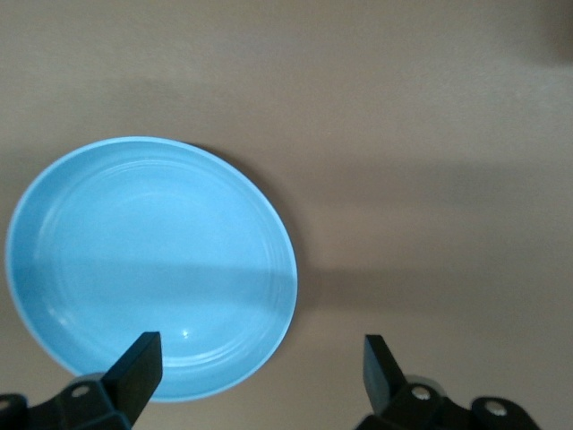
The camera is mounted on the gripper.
- Report the depth value at the blue plate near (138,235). [centimetres] No need to be exact.
= 25
- I need to point straight at the blue plate. How much left/right, how much up/down, in centimetres? No need to be exact.
= left: 10, up: 4
